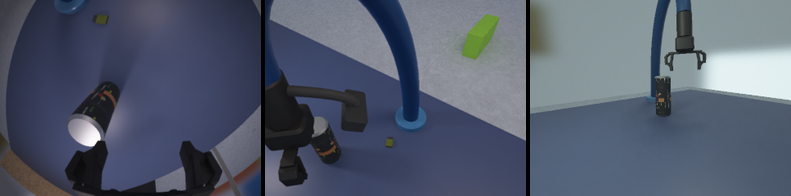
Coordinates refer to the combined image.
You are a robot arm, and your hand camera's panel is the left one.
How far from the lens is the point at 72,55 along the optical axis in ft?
0.744

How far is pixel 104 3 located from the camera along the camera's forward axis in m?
0.177

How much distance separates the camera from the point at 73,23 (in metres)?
0.196

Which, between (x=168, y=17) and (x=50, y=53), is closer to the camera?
(x=168, y=17)

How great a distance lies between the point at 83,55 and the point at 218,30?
29.8cm

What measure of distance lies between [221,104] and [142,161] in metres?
0.305

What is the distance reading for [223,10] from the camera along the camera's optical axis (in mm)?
147

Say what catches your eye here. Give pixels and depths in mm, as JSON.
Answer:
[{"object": "plug", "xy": [100, 19], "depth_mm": 185}, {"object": "can", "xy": [94, 114], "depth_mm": 135}]

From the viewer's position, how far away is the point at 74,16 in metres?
0.190

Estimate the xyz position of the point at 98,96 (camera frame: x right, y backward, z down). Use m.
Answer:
(-0.048, -0.174, -0.003)

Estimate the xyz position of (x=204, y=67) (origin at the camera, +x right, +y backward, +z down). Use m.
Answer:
(0.157, -0.212, -0.066)

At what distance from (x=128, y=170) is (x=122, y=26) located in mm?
444

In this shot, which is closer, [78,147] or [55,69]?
[55,69]

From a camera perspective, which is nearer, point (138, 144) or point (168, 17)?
point (168, 17)

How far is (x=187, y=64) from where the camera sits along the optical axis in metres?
0.214

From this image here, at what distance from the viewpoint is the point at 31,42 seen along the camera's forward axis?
215 mm

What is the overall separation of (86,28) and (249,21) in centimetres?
39.8

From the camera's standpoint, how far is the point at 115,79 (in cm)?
24.2
